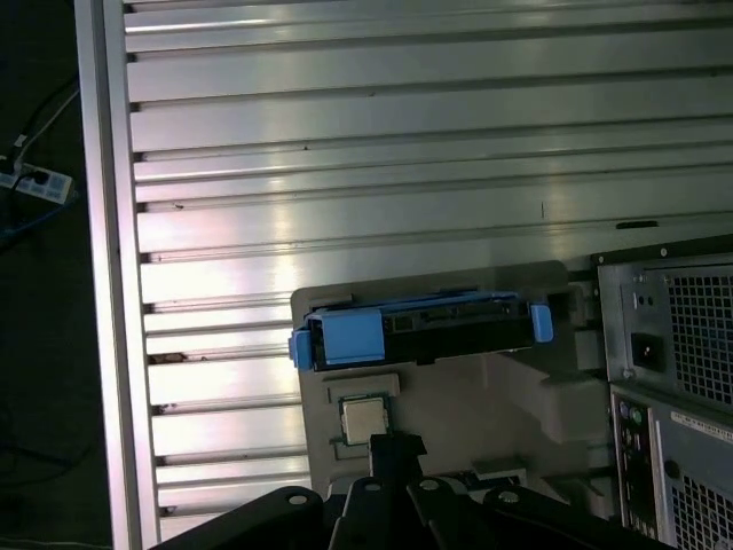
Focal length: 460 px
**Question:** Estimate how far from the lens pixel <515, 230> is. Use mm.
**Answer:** Approximately 367 millimetres

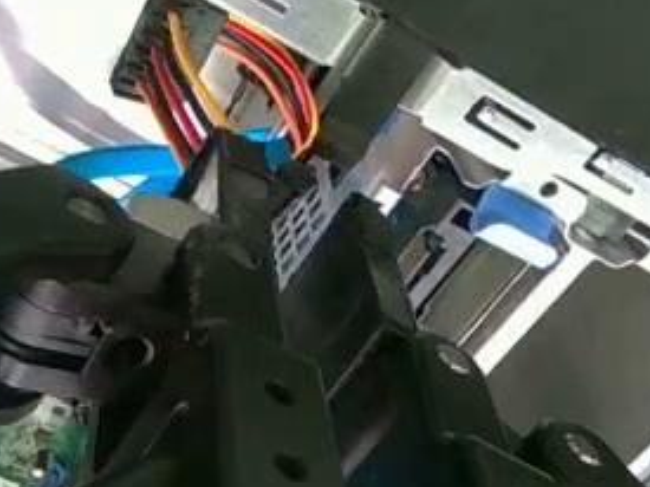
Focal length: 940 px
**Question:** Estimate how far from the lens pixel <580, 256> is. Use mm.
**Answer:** Approximately 195 millimetres

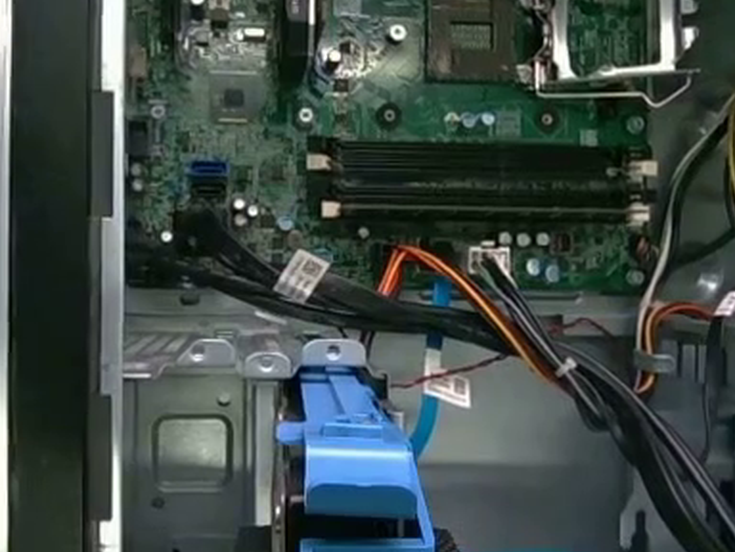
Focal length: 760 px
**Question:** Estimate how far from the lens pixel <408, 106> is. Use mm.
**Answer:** Approximately 354 millimetres

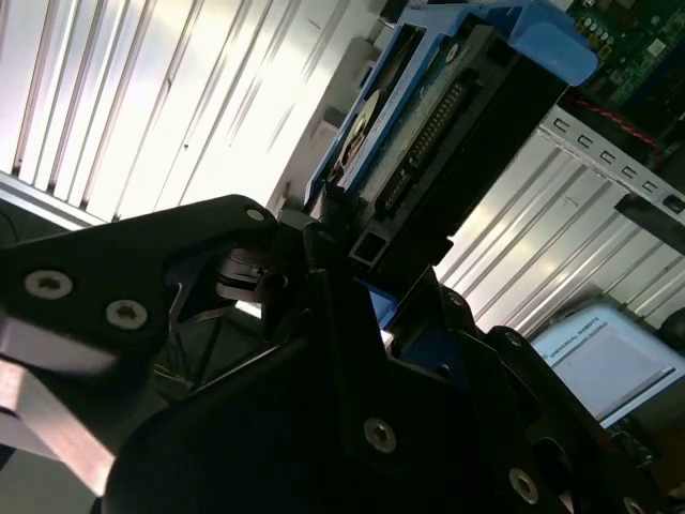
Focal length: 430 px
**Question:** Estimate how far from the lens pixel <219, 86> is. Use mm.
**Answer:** Approximately 444 millimetres

